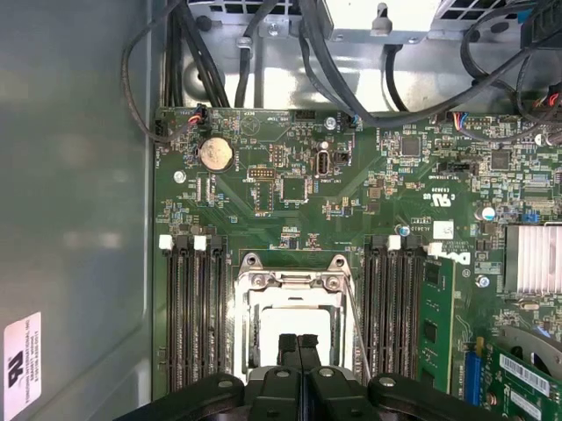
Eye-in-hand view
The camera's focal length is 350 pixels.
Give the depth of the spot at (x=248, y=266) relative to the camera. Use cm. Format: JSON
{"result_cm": 22}

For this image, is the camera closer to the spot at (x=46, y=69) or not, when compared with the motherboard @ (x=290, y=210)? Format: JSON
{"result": true}

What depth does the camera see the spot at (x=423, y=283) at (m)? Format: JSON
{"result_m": 0.21}

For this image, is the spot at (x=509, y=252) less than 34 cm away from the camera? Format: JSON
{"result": true}

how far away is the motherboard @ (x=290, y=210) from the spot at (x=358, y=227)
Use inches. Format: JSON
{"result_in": 2}

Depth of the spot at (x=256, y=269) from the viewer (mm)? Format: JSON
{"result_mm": 218}

